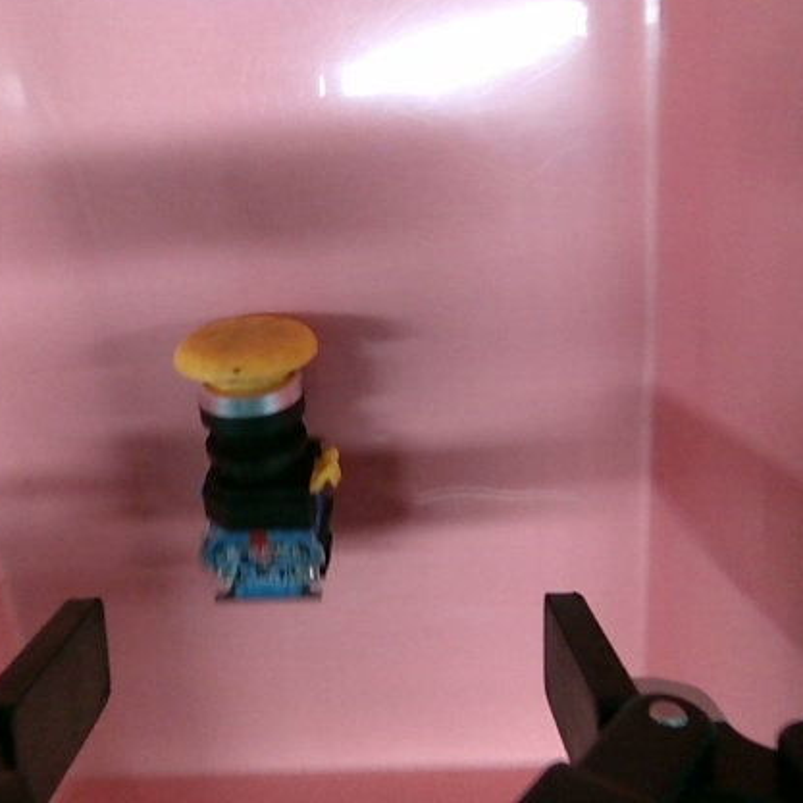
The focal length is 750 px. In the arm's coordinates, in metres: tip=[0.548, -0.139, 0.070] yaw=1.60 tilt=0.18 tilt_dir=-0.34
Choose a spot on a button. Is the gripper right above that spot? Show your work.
Button: at (260, 459)
Spot straight below the gripper: (355, 464)
Gap right in the image ≈ -0.024 m
Gap up in the image ≈ 0.015 m
Image right, in the arm's axes = (cos(yaw), sin(yaw)) = (cos(1.60), sin(1.60)) = (-0.029, 1.000)
Image up, in the arm's axes = (-sin(yaw), cos(yaw)) = (-1.000, -0.029)
Move = gap right * image right + gap up * image up = -0.024 * (-0.029, 1.000) + 0.015 * (-1.000, -0.029) = (-0.014, -0.024) m
Target = tip + move = (0.548, -0.139) + (-0.014, -0.024) = (0.534, -0.163) m
Distance to move = sqrt((-0.014)^2 + (-0.024)^2) = 0.028 m
Lined up (within 0.02 m)? 0.028 >= 0.02, so no
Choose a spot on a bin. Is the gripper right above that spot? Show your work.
Bin: at (757, 264)
Spot straight below the gripper: (355, 464)
Gap right in the image ≈ 0.095 m
Gap up in the image ≈ 0.072 m
Image right, in the arm's axes = (cos(yaw), sin(yaw)) = (cos(1.60), sin(1.60)) = (-0.029, 1.000)
Image up, in the arm's axes = (-sin(yaw), cos(yaw)) = (-1.000, -0.029)
Move = gap right * image right + gap up * image up = 0.095 * (-0.029, 1.000) + 0.072 * (-1.000, -0.029) = (-0.075, 0.093) m
Target = tip + move = (0.548, -0.139) + (-0.075, 0.093) = (0.473, -0.046) m
Distance to move = sqrt((-0.075)^2 + 0.093^2) = 0.119 m
Lined up (within 0.02 m)? 0.119 >= 0.02, so no
